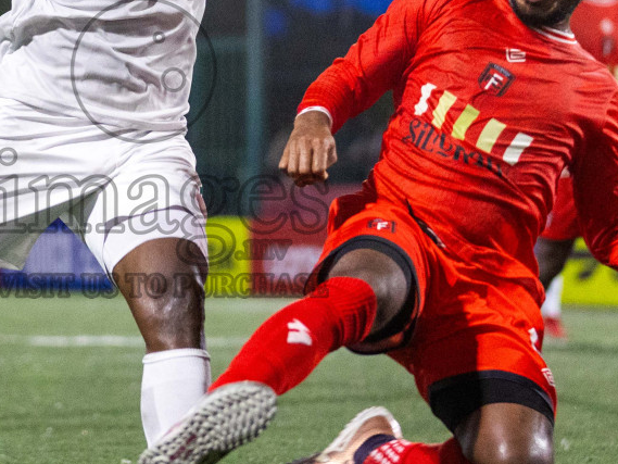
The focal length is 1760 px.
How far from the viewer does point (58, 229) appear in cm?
1674

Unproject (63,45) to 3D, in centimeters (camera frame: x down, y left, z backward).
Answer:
(-48, 63, -447)

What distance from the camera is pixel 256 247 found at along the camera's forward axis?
56.8 feet

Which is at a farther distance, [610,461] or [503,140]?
[610,461]

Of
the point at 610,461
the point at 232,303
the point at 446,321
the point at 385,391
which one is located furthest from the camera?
the point at 232,303

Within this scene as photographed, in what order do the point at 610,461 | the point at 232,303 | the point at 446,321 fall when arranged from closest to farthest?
the point at 446,321 → the point at 610,461 → the point at 232,303

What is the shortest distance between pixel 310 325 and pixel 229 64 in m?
17.3

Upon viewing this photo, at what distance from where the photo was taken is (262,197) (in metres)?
18.3

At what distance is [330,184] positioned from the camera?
19.6 m

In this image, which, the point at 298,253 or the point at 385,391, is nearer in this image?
the point at 385,391

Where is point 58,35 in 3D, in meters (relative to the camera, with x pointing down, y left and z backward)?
(-0.51, 0.64, -4.48)

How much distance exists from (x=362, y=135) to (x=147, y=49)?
1617cm

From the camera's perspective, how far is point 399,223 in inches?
179

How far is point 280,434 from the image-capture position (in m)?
7.38

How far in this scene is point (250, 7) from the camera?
20.7m

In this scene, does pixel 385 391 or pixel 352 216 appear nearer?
pixel 352 216

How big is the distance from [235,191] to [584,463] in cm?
1277

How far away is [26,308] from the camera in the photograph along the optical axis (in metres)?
15.3

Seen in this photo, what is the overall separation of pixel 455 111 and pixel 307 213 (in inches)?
491

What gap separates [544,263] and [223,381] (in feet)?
19.2

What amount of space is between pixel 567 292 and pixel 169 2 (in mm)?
12432

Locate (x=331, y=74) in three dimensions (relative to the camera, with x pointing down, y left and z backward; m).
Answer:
(-0.41, -0.06, -4.61)

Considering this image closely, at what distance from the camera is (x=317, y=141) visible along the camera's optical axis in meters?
4.23
